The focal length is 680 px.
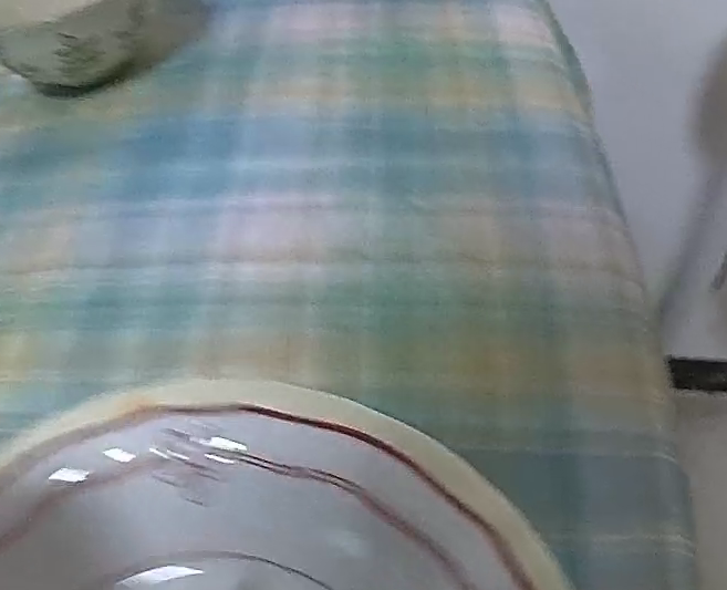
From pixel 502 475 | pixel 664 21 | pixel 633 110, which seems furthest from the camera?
pixel 633 110

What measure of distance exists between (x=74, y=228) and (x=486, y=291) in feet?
0.620

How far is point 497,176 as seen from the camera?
0.312 meters

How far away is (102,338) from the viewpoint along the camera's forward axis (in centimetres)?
25.8

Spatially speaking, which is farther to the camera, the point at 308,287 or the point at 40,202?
the point at 40,202

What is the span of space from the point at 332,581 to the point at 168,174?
22.5 centimetres

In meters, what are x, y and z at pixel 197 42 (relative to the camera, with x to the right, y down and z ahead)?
(-0.101, -0.167, 0.411)

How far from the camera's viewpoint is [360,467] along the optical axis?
0.164 metres

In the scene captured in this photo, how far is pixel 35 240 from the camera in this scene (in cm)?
29.9

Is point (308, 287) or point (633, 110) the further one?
point (633, 110)

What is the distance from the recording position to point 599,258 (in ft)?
0.913

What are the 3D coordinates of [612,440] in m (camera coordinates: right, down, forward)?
(0.087, 0.047, 0.223)

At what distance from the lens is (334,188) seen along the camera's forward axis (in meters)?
0.309

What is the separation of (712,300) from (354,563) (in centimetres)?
91.4

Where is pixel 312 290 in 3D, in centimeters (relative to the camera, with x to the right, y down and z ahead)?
(-2.0, -0.2, 26.9)

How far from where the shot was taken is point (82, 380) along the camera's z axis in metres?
0.246

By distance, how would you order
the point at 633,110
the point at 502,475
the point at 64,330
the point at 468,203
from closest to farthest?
the point at 502,475 < the point at 64,330 < the point at 468,203 < the point at 633,110

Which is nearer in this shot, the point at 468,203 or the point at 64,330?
the point at 64,330

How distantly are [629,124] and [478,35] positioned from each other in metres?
0.357

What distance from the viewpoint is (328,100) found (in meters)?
0.357

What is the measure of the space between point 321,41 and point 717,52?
1.450 ft

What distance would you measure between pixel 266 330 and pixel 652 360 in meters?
0.149

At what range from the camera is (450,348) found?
0.817 ft
